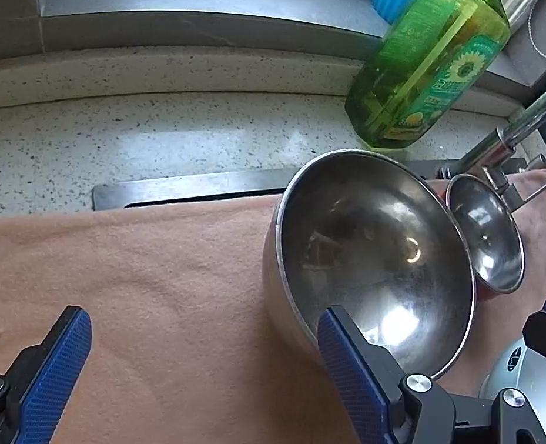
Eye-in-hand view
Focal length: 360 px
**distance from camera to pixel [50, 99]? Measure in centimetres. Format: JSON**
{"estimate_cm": 26.3}

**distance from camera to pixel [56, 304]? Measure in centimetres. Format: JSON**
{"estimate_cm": 17.8}

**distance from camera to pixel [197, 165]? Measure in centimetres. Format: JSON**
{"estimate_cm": 29.5}

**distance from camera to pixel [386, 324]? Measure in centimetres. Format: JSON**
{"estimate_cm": 21.5}

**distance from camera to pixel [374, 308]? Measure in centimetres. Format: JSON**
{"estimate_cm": 21.9}

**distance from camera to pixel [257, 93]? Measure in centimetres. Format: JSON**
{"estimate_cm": 35.9}

